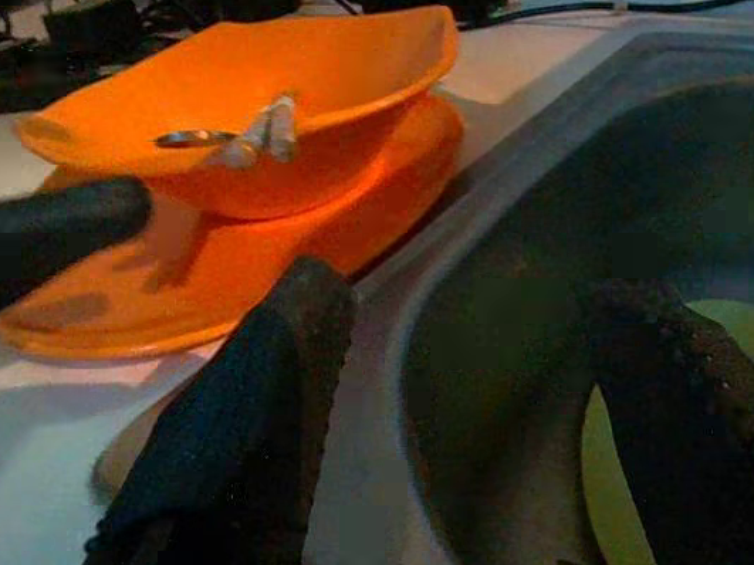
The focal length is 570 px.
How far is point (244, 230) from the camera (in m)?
0.261
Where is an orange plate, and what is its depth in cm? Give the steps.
Position in the image: (166, 291)
Opposite edges: (1, 333), (454, 168)
Apparent span = √((454 − 1)² + (333 − 168)²) = 482 px
Actual span ≈ 18.6 cm
Depth = focal length × actual span / apparent span = 570 × 18.6 / 482 = 22.0 cm
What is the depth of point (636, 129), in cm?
32.9
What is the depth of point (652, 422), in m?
0.078
